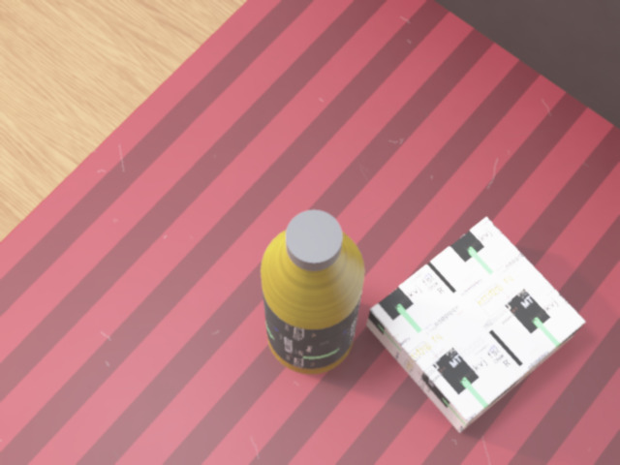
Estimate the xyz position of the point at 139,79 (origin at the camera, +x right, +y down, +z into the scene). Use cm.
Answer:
(-27.9, -24.9, 172.9)

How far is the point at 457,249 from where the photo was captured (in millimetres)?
708

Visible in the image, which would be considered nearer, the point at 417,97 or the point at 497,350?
the point at 497,350

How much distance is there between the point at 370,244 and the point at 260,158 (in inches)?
4.09

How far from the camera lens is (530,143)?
0.779 meters

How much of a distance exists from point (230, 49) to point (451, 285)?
0.256 m

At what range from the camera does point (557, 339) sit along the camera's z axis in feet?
2.249

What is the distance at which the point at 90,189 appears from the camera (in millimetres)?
762

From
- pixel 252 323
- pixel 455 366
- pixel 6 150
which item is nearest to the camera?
pixel 455 366

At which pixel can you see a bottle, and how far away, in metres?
[312,293], 0.582 metres

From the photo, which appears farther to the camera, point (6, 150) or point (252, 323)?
point (6, 150)

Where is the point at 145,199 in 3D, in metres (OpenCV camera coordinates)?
(-0.118, -0.024, 0.760)

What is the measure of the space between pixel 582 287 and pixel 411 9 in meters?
0.253

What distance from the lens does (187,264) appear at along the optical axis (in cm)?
74.2

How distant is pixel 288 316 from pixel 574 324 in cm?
20.5

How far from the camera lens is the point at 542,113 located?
789mm

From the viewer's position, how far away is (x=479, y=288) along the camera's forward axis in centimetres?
69.8

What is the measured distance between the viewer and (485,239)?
711 millimetres
